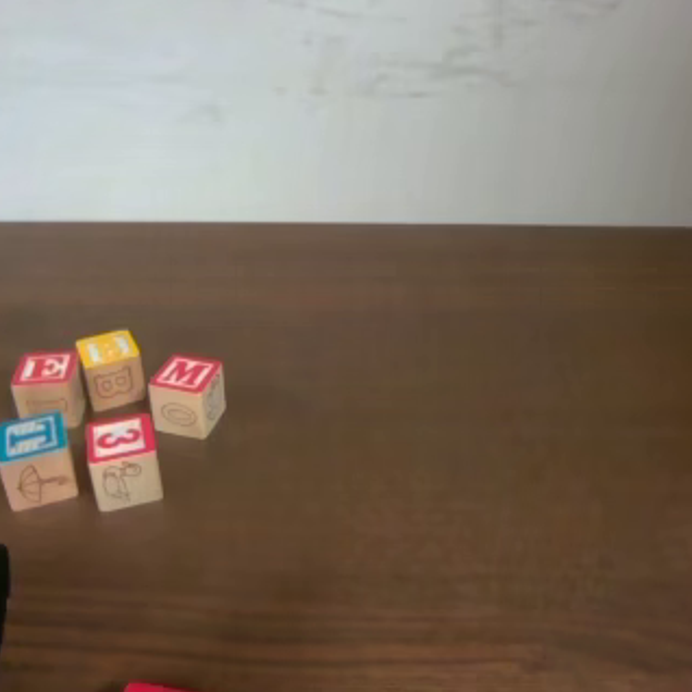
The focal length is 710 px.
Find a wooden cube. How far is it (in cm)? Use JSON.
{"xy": [44, 384], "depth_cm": 36.8}
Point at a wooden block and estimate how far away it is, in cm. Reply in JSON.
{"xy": [190, 384], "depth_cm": 36.7}
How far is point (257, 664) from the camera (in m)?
0.264
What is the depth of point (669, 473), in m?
0.355
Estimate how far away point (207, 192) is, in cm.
62.0
